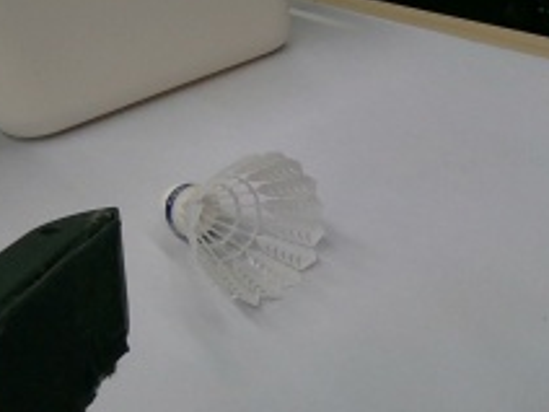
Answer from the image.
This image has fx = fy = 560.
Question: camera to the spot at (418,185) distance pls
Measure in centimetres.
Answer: 30.5 cm

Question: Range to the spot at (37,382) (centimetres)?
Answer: 7.2 cm

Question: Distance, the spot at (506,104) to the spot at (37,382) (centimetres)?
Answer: 35.9 cm

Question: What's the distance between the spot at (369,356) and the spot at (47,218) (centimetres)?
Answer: 19.3 cm

